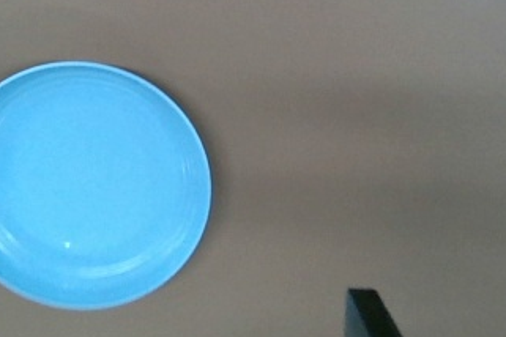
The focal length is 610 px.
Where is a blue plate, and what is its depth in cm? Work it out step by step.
Position in the image: (79, 180)
Opposite edges: (78, 63), (78, 307)
Apparent span = 307 - 63 = 244 px
Real span ≈ 19.8 cm
Depth = focal length × real span / apparent span = 610 × 19.8 / 244 = 49.5 cm
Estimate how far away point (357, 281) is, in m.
0.51
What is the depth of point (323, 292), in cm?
51.1
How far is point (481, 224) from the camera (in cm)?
50.2
